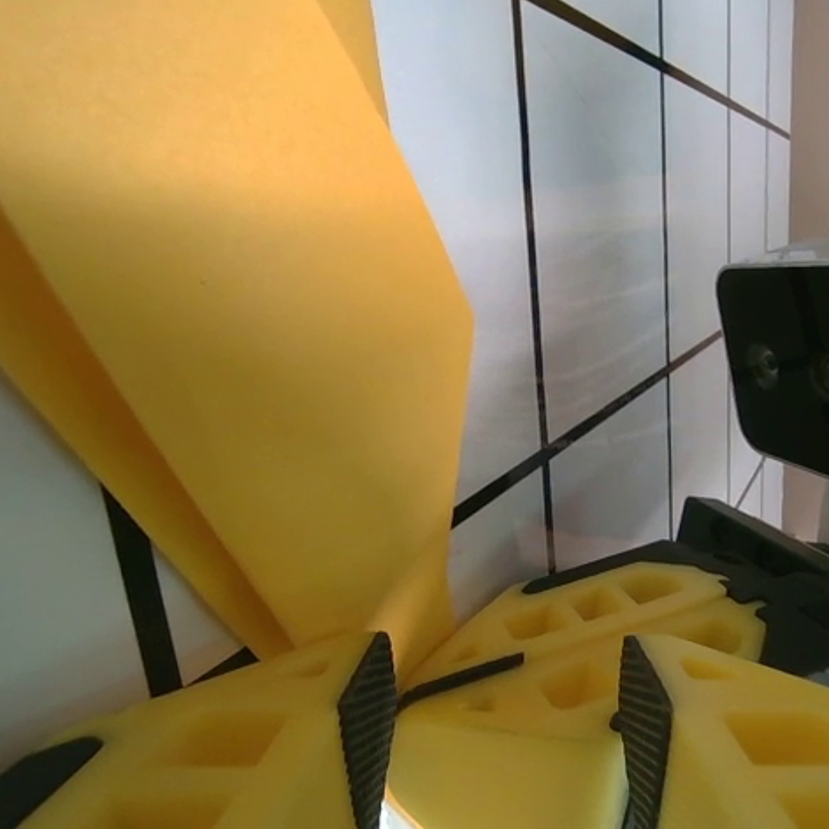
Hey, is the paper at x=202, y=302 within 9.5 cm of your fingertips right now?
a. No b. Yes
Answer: b. Yes
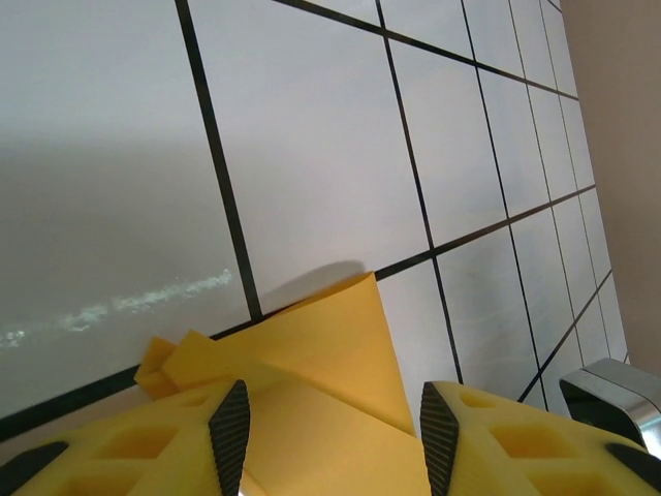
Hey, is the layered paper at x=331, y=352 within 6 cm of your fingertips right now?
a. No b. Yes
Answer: b. Yes
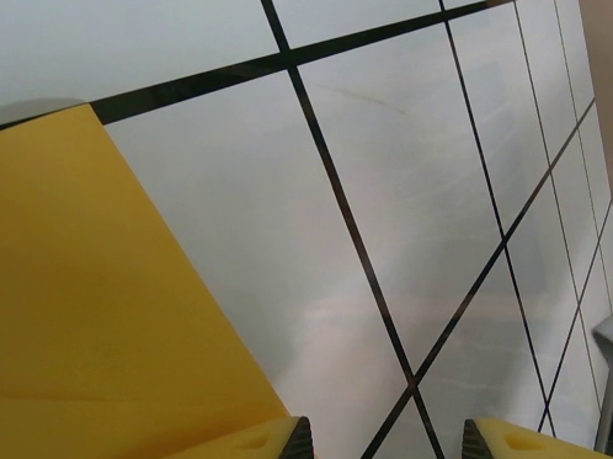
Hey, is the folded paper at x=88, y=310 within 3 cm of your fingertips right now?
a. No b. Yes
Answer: a. No
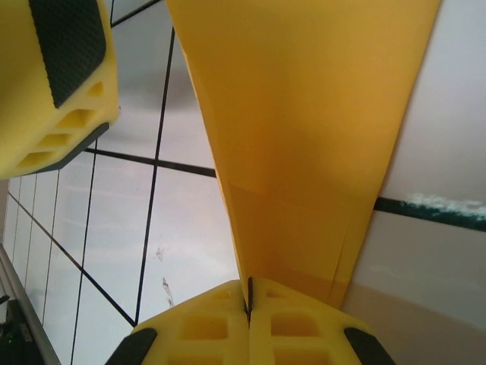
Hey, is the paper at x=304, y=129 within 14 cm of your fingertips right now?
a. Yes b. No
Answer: a. Yes
